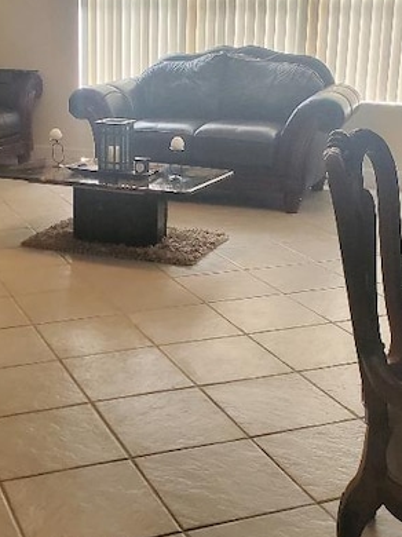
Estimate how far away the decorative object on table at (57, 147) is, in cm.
517.2
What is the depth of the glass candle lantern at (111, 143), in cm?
469.1
